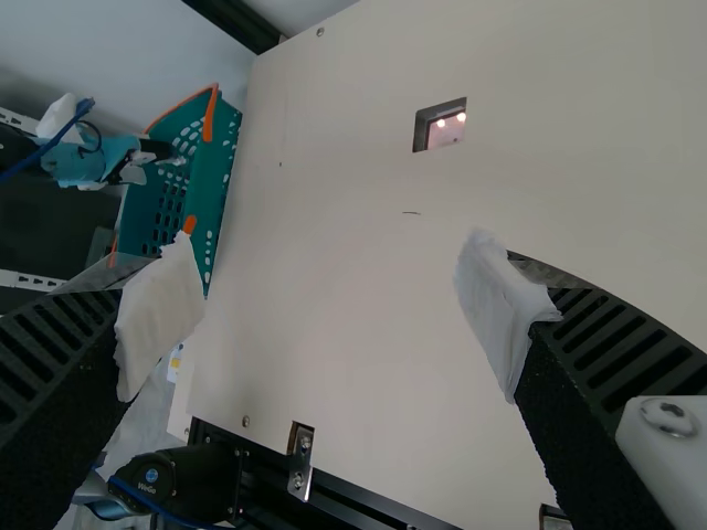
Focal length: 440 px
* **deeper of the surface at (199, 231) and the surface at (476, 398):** The surface at (199, 231)
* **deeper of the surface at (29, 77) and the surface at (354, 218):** The surface at (29, 77)
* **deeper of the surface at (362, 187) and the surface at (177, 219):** The surface at (177, 219)
